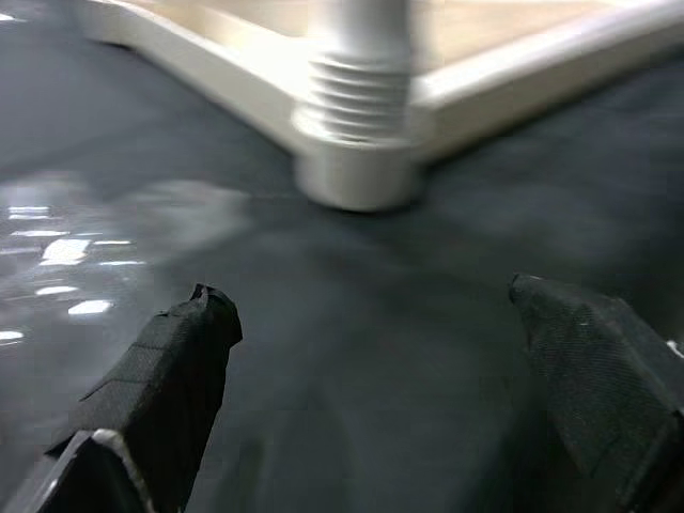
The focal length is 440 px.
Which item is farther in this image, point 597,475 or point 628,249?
point 628,249

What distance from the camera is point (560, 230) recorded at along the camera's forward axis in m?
0.199

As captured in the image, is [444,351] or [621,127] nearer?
[444,351]

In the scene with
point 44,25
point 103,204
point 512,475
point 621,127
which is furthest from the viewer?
point 44,25

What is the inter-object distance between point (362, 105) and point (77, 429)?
148 mm

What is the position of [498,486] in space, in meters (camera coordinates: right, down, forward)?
(0.041, 0.062, 0.119)

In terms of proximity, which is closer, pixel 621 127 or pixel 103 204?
pixel 103 204

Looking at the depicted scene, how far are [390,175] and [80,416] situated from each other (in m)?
0.158

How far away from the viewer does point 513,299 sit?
109mm

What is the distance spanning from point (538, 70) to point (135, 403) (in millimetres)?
281

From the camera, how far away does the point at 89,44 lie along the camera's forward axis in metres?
0.380

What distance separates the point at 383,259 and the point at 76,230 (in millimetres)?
133

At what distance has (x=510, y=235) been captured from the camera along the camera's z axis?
0.196 metres

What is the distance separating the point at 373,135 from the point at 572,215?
10.3cm

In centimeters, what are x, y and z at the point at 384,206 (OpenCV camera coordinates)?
(1.8, -2.4, 20.7)

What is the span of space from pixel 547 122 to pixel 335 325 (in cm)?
21.0

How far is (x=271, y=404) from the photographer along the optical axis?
0.134 m

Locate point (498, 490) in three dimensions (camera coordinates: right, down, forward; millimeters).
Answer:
(41, 62, 118)

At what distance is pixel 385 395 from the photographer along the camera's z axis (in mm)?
138

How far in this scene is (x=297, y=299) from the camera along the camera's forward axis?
0.544ft

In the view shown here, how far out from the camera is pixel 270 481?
119 millimetres

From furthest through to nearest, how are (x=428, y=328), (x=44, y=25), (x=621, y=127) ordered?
1. (x=44, y=25)
2. (x=621, y=127)
3. (x=428, y=328)

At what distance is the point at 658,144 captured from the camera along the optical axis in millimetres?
260
